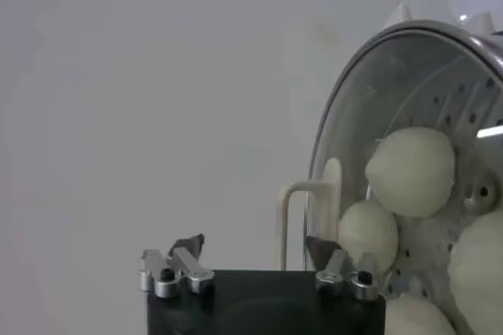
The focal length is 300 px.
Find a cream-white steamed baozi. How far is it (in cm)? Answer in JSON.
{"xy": [412, 163], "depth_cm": 23.6}
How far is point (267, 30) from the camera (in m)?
0.520
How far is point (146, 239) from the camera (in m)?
0.518
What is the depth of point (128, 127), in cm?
51.4
